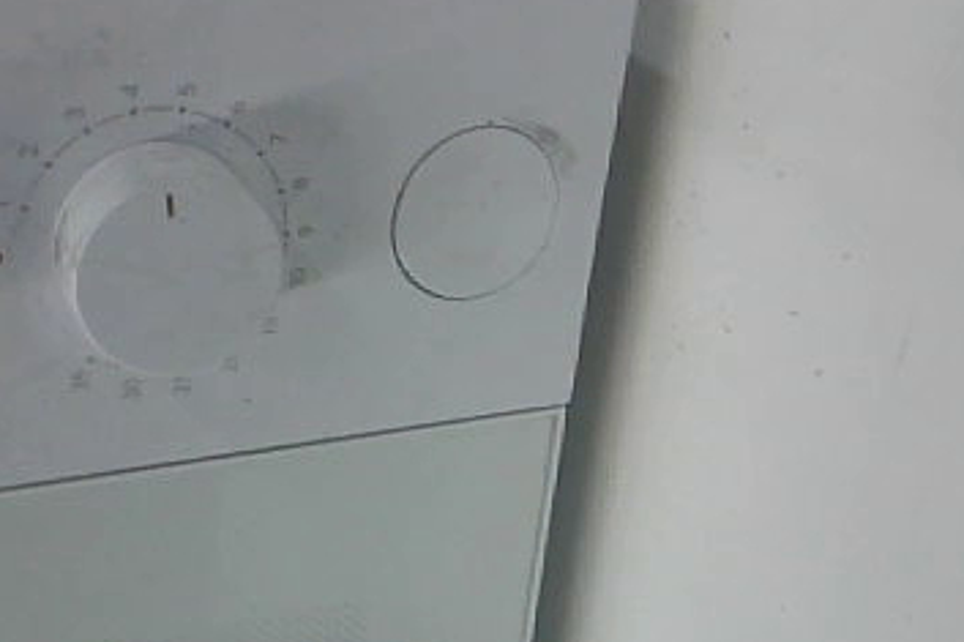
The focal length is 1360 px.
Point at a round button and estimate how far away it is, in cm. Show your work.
Location: (473, 217)
Opposite edges: (475, 129), (475, 296)
Size in pixels = 296 - 129 = 167 px
Real size ≈ 3.3 cm
Depth = focal length * real size / size in pixels = 1360 * 3.3 / 167 = 26.9 cm
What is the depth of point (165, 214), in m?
0.220
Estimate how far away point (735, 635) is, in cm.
27.3
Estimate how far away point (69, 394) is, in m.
0.247
